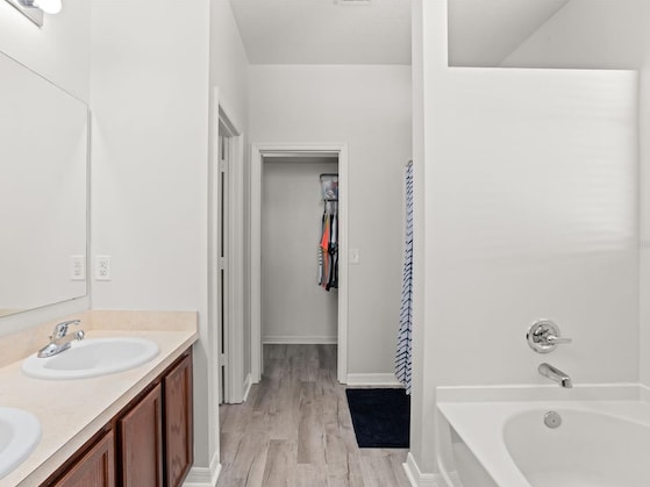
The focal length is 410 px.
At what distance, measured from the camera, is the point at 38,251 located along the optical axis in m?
1.68

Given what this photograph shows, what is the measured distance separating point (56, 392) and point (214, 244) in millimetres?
1017

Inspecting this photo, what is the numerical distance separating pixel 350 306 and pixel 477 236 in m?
1.71

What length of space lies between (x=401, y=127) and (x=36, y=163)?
274 centimetres

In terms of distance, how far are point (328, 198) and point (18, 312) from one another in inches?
126

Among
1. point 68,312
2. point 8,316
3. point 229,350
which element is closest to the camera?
point 8,316

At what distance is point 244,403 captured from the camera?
10.0 feet

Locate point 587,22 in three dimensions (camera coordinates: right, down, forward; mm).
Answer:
(1519, -1280, 2426)

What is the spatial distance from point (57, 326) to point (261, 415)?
1657 mm

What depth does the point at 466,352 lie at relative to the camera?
199cm

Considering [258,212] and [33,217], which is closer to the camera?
[33,217]

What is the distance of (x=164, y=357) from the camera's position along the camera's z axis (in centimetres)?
160

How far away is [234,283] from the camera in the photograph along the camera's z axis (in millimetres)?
3085

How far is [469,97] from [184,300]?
1717 mm

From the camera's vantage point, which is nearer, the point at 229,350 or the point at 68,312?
the point at 68,312

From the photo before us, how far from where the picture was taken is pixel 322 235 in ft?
14.9

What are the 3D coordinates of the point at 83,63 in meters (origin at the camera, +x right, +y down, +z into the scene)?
(-1.20, -0.89, 1.96)

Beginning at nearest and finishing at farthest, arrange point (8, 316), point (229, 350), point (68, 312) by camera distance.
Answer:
point (8, 316)
point (68, 312)
point (229, 350)

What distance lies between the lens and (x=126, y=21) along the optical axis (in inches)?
79.5

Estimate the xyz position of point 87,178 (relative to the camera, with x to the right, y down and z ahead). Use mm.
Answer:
(-1192, -327, 1990)

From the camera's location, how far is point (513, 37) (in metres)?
3.07

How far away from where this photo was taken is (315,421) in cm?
279
